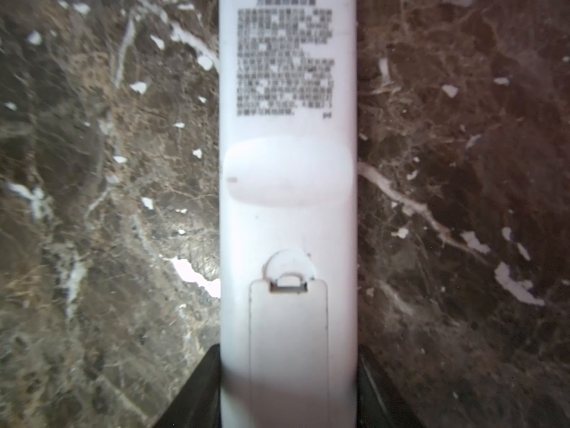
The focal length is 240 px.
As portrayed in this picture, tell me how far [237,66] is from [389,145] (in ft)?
0.22

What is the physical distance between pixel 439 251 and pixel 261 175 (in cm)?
8.0

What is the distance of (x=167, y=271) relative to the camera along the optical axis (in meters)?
0.12

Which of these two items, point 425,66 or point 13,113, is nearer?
point 425,66

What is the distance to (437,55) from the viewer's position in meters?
0.10

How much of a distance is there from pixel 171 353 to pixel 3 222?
0.12 metres

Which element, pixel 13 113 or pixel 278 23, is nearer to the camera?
pixel 278 23

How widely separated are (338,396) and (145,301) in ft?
0.31

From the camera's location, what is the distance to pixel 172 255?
11.6 cm

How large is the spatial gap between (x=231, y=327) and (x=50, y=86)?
155 millimetres

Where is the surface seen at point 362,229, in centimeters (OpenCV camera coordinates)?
(3.4, 0.7, 10.4)

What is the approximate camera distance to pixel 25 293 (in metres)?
0.13

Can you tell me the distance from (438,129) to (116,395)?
0.19 metres

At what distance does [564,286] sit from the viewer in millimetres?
93

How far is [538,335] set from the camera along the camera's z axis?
93 mm

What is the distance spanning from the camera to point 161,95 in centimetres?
12.1

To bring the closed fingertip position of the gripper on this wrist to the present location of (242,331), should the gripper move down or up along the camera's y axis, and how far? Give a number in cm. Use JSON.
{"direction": "up", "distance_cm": 1.7}

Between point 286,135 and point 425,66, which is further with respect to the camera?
point 425,66

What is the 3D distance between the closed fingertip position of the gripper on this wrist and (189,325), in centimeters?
4.9

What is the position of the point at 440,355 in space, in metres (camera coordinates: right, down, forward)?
(0.064, 0.055, 0.097)

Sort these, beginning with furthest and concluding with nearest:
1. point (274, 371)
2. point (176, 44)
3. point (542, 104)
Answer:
point (176, 44) > point (542, 104) > point (274, 371)

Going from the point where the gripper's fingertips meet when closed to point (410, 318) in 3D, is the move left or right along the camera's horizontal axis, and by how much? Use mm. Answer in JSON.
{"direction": "right", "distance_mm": 53}

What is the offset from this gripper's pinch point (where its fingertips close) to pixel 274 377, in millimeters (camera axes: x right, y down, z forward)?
(-3, -4, -16)

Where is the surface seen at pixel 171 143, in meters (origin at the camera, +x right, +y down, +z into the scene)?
(-0.056, -0.032, 0.119)

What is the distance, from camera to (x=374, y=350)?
0.330 ft

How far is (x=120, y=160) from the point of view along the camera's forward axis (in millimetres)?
122

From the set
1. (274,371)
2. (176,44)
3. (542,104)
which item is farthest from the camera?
(176,44)
